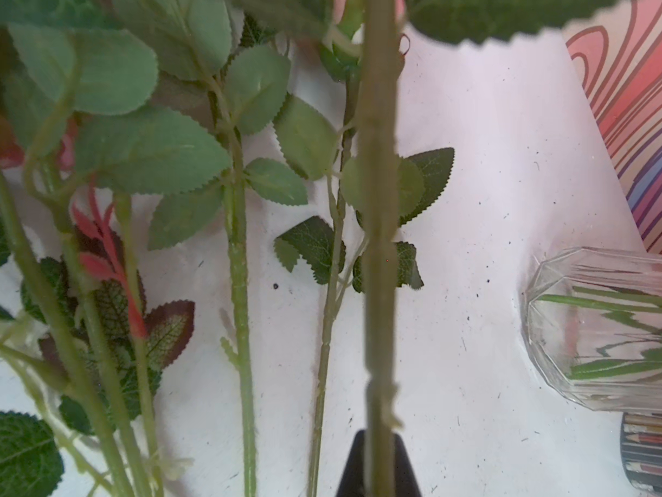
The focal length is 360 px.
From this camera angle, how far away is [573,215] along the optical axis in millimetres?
310

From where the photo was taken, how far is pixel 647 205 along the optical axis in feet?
1.264

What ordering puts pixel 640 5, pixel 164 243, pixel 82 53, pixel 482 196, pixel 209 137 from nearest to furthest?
pixel 82 53 → pixel 209 137 → pixel 164 243 → pixel 482 196 → pixel 640 5

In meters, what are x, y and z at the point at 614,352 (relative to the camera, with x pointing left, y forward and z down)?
(-0.183, 0.214, 0.063)

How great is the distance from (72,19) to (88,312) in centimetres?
8.5

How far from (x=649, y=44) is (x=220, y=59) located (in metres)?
0.400

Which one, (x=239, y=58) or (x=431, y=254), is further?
(x=431, y=254)

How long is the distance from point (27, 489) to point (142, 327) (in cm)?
4.9

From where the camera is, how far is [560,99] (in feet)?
1.032

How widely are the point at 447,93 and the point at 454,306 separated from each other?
0.137 meters

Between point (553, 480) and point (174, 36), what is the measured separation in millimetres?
353

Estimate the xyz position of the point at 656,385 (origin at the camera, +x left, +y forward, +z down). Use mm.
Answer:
(-202, 203, 79)

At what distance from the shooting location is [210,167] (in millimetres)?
124

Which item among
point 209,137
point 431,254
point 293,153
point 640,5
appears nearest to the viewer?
point 209,137

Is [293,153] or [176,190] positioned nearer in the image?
[176,190]

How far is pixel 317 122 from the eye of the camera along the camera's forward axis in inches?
7.05

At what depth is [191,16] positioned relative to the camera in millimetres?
124

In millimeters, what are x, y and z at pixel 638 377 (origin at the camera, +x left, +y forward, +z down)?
(-195, 209, 77)

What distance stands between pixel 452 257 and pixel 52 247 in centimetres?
20.2

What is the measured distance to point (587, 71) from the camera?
35.4 cm

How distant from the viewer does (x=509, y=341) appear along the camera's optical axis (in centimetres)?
25.5

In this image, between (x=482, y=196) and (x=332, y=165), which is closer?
(x=332, y=165)

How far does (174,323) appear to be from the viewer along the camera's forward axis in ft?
0.442
